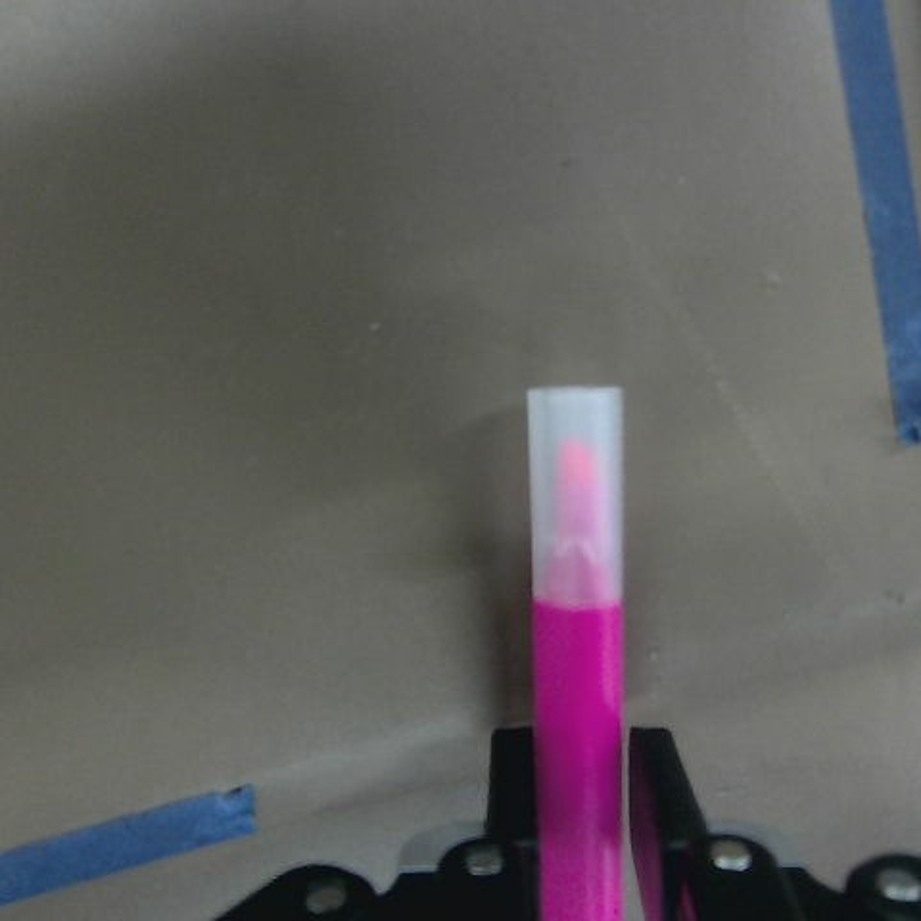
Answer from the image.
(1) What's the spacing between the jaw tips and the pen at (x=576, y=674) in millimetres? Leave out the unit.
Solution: 25
